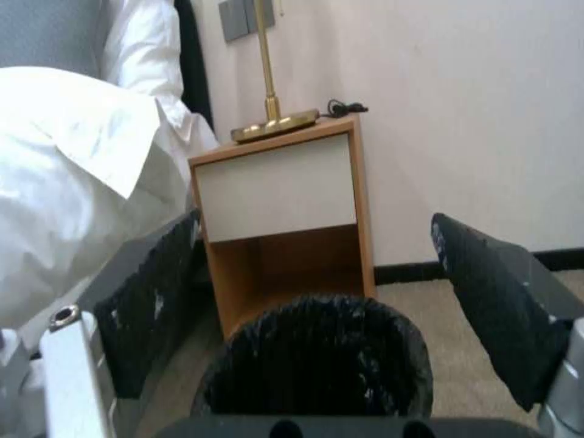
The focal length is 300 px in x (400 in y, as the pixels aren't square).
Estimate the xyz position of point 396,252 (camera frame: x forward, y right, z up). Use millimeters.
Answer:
(939, 329, -76)

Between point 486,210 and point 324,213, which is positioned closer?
point 324,213

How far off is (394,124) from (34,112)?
80.7cm

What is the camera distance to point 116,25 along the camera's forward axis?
77.8cm

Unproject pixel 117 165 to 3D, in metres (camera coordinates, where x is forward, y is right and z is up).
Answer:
(0.440, -0.264, 0.062)

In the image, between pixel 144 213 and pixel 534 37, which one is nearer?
pixel 144 213

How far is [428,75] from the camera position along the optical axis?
810mm

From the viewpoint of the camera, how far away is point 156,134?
0.451 metres

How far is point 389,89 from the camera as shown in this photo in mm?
843

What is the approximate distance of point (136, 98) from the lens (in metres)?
0.466

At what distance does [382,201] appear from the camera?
91.5cm

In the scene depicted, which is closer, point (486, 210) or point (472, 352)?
point (472, 352)

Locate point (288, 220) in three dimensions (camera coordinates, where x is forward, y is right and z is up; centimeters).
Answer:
(66.2, -1.1, 0.0)

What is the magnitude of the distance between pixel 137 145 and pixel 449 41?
779mm

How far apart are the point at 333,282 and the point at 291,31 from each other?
575 mm

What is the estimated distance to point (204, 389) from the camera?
1.138 feet

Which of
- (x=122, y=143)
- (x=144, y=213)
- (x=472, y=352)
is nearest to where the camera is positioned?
(x=122, y=143)

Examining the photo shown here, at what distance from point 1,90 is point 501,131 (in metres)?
1.080

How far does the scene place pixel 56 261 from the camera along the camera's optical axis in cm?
40.5

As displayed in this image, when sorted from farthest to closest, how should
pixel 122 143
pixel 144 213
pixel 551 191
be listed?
1. pixel 551 191
2. pixel 144 213
3. pixel 122 143

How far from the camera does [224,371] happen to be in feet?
1.245

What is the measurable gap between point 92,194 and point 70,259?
0.081 meters

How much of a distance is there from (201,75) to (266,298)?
22.54 inches
